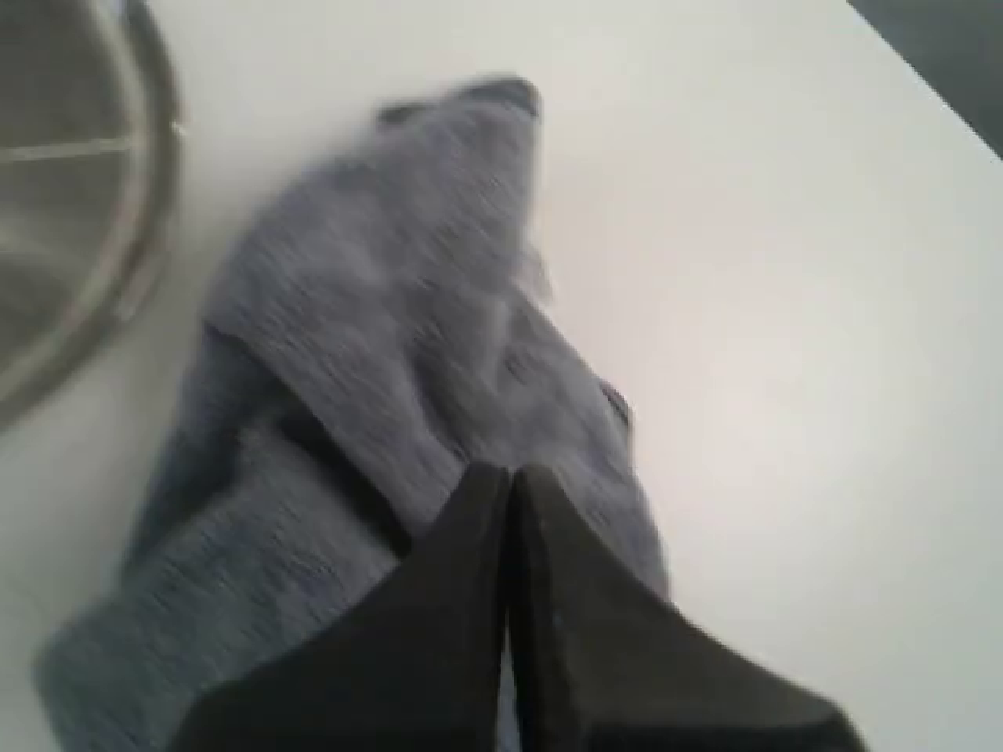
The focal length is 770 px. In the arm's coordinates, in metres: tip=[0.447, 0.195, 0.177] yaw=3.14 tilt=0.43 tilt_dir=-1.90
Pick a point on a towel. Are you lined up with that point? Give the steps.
Towel: at (378, 353)
Spot straight below the gripper: (424, 448)
Gap right in the image ≈ -0.020 m
Gap up in the image ≈ 0.036 m
Image right, in the arm's axes = (cos(yaw), sin(yaw)) = (cos(3.14), sin(3.14)) = (-1.000, 0.002)
Image up, in the arm's axes = (-sin(yaw), cos(yaw)) = (-0.002, -1.000)
Move = gap right × image right + gap up × image up = -0.020 × (-1.000, 0.002) + 0.036 × (-0.002, -1.000) = (0.020, -0.036) m
Goal = tip + move = (0.447, 0.195) + (0.020, -0.036) = (0.467, 0.159) m
Distance to move = √(0.020² + (-0.036)²) = 0.041 m
Lined up (within 0.02 m)? 0.041 ≥ 0.02, so no
